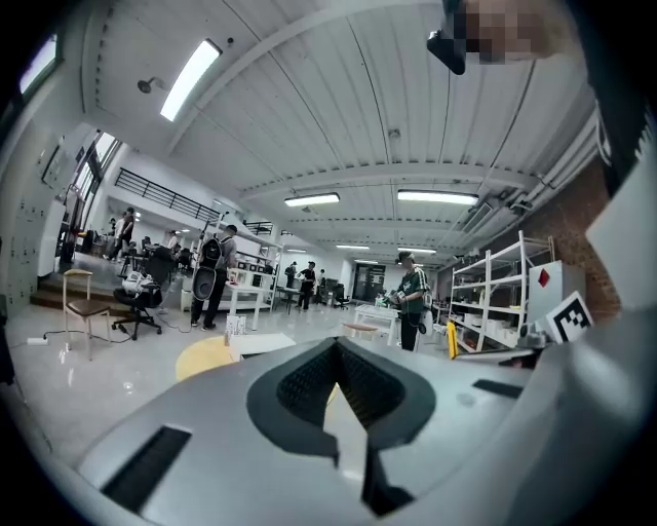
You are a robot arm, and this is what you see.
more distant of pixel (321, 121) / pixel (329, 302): pixel (329, 302)
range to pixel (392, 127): 1.45 metres
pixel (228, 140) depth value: 1.84 metres
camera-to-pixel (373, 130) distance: 1.56 metres
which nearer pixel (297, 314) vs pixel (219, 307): pixel (219, 307)
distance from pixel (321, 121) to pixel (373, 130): 0.65 metres
